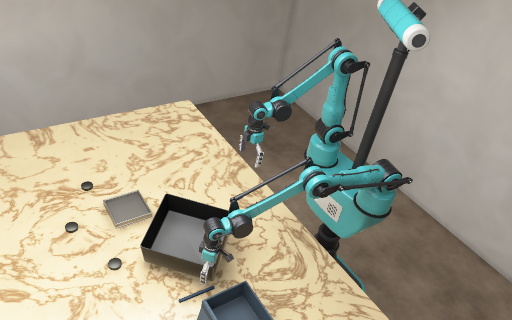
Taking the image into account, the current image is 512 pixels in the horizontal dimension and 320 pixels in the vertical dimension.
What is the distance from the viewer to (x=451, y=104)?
3.100m

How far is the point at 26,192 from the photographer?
2.091 m

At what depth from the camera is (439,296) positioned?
112.88 inches

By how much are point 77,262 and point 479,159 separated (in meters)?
2.647

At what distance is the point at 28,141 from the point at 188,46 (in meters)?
1.839

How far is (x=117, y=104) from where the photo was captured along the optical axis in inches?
149.32

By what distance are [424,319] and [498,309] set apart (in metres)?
0.564

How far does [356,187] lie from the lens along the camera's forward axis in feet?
5.369

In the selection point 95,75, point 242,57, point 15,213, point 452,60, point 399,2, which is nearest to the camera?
point 399,2

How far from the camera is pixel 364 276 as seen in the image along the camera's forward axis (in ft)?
9.537

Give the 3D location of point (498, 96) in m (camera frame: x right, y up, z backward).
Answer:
(1.576, 0.413, -2.810)

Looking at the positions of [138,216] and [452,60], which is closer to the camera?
[138,216]

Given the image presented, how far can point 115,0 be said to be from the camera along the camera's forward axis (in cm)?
325.3

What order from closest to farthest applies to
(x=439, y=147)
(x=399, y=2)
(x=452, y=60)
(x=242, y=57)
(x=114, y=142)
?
1. (x=399, y=2)
2. (x=114, y=142)
3. (x=452, y=60)
4. (x=439, y=147)
5. (x=242, y=57)

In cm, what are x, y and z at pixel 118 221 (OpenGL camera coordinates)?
(-64.2, -28.7, -202.0)

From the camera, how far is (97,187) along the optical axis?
86.10 inches

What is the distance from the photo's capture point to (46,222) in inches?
77.43

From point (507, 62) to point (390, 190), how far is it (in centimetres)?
156.1

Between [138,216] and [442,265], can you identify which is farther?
[442,265]

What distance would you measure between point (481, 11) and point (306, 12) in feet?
5.638

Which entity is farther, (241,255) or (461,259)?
(461,259)

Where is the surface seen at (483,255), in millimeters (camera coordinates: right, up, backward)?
(1677, -704, -3186)

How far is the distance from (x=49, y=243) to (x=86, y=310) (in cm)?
39.2
